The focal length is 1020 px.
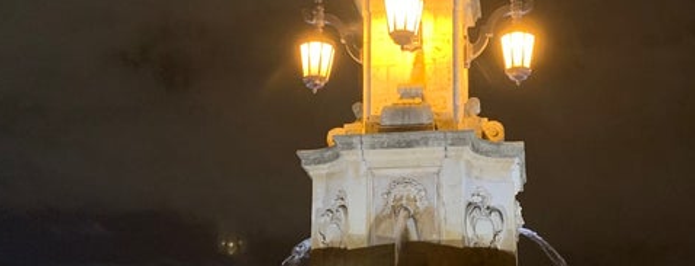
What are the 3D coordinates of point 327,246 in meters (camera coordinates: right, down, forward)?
(-0.19, 1.08, 9.73)

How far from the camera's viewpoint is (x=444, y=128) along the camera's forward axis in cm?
994

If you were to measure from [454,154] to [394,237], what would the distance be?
3.09 ft

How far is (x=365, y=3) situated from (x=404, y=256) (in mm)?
2896

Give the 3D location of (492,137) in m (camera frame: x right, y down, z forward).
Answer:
(1.45, 0.04, 10.24)

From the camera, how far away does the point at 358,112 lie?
1038cm

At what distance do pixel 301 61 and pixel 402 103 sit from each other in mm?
1364

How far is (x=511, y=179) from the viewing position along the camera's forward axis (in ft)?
32.2

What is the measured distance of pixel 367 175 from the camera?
964 cm

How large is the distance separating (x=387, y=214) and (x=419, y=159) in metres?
0.59

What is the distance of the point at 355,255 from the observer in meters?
9.46

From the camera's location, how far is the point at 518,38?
10498 mm

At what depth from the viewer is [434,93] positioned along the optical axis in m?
10.2

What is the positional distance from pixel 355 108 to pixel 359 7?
1.22 metres

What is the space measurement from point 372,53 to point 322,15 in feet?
2.38

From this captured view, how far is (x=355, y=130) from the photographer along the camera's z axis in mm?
10161

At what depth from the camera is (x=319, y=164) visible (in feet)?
32.6

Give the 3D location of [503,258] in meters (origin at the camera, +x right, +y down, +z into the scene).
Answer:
(1.47, 1.17, 9.54)
